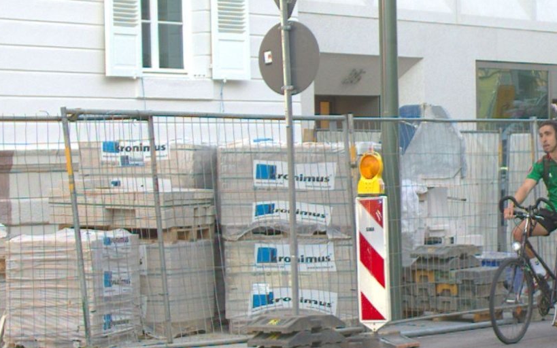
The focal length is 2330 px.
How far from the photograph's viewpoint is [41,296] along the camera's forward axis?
19.8 meters

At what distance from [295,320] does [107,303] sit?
5.95 feet

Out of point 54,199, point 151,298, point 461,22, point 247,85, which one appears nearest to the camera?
point 151,298

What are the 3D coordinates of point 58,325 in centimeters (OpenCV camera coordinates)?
(-187, 129, 1984)

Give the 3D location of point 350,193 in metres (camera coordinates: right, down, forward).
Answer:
(0.66, 0.18, 21.37)

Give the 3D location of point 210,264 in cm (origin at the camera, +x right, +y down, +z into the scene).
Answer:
(-62, 82, 2112)

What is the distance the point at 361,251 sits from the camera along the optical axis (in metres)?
21.3

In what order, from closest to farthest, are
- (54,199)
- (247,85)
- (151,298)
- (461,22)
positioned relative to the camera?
(151,298) < (54,199) < (247,85) < (461,22)

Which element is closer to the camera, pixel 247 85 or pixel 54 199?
pixel 54 199

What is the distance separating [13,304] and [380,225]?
3571 millimetres

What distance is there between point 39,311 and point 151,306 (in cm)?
108

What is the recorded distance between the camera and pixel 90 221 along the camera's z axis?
70.1 feet

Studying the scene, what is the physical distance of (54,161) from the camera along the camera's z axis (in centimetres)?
2594

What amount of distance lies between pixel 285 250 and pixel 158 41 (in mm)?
6807

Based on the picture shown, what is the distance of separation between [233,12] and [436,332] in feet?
28.7

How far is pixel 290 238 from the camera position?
21339 millimetres

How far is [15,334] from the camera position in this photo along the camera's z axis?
20.7 m

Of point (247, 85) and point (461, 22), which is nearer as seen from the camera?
point (247, 85)

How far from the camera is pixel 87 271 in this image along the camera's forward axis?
19778 mm

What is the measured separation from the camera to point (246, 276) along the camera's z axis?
2168 centimetres

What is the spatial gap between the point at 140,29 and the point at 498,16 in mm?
10011

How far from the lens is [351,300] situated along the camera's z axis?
70.0 feet
